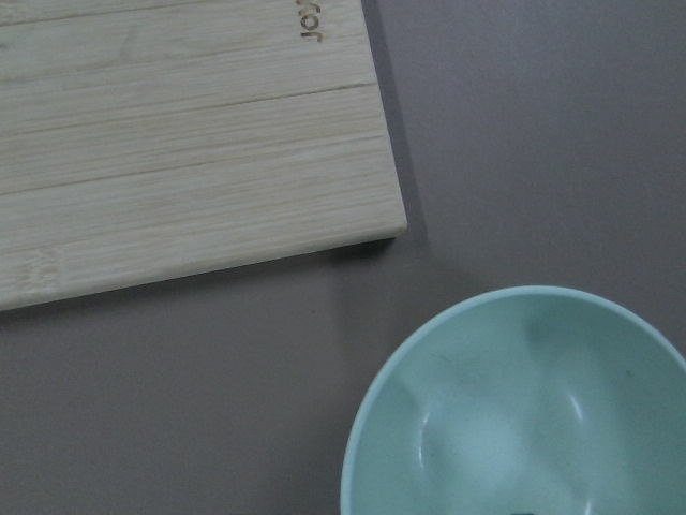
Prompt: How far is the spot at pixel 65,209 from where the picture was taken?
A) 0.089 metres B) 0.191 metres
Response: B

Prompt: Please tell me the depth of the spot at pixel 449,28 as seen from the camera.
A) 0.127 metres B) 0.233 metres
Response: B

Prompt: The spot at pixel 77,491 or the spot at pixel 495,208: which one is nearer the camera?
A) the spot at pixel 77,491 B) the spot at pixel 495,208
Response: A

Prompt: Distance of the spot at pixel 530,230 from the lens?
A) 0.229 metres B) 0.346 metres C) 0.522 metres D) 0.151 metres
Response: A

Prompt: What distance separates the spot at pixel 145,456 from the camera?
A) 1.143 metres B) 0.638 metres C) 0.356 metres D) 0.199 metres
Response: D

